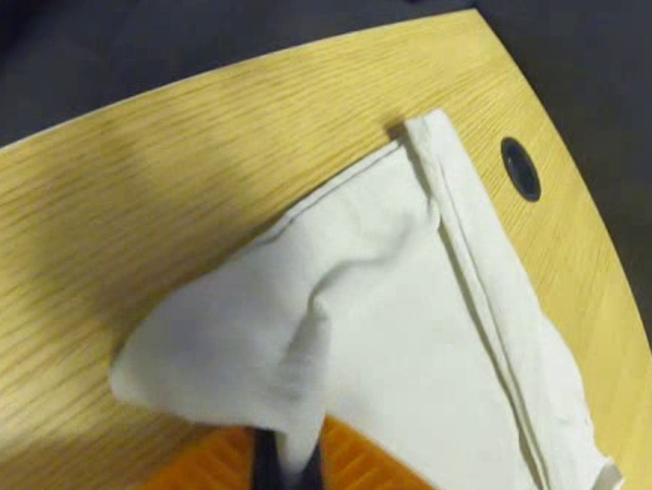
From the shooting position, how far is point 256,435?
0.128 meters

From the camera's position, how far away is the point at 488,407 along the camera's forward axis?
238 mm

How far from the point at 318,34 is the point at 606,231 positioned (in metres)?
0.417

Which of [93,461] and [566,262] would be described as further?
[566,262]

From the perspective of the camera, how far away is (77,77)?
487 mm

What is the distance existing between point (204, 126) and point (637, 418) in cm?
61.9

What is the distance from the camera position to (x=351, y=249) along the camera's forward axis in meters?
0.216

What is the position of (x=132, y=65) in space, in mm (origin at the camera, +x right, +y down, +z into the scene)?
(-220, -232, 473)

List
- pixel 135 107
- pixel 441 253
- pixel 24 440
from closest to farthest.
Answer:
pixel 24 440
pixel 135 107
pixel 441 253

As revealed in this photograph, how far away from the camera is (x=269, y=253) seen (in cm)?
18.9

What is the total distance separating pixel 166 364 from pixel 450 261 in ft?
0.543

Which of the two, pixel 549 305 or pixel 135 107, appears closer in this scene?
pixel 135 107

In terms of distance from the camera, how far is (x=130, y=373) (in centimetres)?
14.9

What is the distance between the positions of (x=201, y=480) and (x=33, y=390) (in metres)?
0.073

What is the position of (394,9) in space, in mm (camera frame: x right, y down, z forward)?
(72, -262, 412)

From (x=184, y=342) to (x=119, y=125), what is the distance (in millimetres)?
108

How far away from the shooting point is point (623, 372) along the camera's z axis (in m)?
0.460

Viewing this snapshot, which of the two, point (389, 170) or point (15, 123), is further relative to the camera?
point (15, 123)

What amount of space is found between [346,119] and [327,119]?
0.053ft

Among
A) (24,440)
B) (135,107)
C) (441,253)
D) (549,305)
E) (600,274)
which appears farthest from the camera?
(600,274)

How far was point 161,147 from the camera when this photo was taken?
19.2 cm

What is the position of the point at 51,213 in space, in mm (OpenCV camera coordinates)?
(-101, -12, 153)

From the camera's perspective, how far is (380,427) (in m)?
0.190
